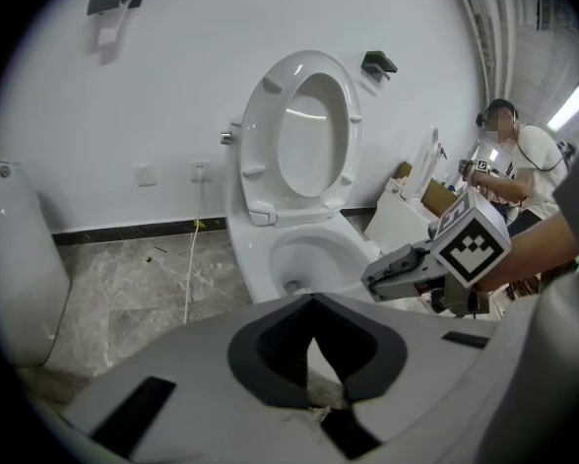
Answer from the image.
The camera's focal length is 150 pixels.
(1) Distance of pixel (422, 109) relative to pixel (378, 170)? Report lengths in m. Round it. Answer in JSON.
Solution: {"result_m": 0.68}
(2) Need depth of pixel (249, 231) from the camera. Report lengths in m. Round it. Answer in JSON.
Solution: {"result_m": 0.36}
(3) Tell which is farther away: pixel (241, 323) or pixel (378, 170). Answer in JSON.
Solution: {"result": "pixel (378, 170)"}
